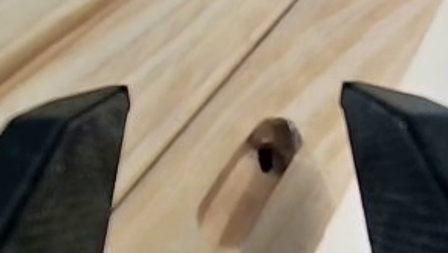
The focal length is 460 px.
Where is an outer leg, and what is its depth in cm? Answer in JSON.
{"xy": [349, 43], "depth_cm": 13.0}
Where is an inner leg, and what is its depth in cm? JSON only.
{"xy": [181, 22], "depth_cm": 12.5}
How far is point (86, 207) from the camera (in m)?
0.08
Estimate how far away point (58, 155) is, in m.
0.07
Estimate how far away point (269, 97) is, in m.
0.12
